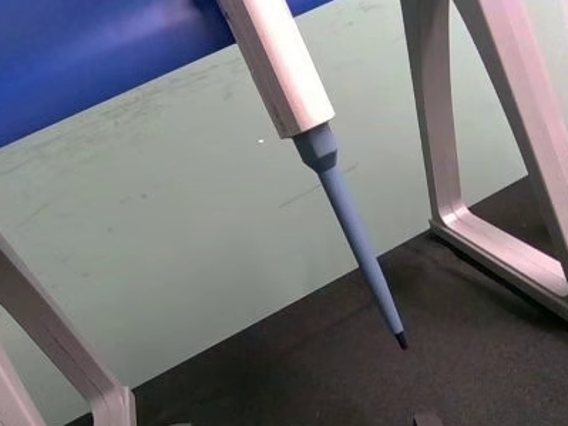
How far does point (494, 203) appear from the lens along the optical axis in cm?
45.0

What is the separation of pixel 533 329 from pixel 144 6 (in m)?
0.261

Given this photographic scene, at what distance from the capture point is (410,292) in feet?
1.256

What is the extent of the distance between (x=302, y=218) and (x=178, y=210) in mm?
164

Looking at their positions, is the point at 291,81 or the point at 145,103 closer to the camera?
the point at 291,81

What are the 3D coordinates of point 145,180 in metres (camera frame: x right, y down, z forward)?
(-0.164, -0.039, 0.666)

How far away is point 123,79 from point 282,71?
74mm

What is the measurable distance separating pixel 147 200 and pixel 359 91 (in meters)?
0.297

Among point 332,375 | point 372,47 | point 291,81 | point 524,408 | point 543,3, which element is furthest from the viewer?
point 543,3

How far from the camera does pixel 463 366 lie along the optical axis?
0.307 meters

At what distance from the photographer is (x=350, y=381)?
0.331 m

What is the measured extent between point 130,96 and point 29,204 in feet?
0.547

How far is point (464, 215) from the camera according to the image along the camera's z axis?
1.366ft

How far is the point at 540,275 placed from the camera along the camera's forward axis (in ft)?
1.078

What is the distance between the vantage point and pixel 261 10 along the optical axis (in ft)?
0.723

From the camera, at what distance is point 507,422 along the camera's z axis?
267 mm

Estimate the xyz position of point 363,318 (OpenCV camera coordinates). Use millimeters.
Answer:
(54, 71, 380)

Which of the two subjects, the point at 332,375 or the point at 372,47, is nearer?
the point at 332,375

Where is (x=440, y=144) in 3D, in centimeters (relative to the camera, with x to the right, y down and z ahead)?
(10.7, -4.7, 38.4)

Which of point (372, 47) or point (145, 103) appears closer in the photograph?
point (145, 103)

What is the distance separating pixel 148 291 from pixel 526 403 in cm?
51.7

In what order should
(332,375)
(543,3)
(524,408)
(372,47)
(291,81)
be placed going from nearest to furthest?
(291,81)
(524,408)
(332,375)
(372,47)
(543,3)

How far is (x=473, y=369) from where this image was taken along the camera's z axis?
11.90 inches
